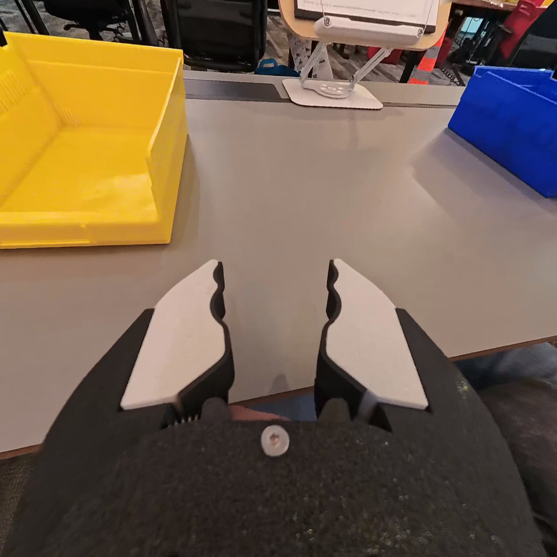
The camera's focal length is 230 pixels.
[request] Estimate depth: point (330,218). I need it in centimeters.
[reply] 30.9 cm
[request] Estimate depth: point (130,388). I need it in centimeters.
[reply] 6.3 cm
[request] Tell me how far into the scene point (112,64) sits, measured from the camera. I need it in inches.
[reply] 12.8 in
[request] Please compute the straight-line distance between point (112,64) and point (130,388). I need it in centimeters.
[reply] 46.1 cm
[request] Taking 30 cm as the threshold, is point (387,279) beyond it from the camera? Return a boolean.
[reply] False
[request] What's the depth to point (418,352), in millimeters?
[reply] 73 mm
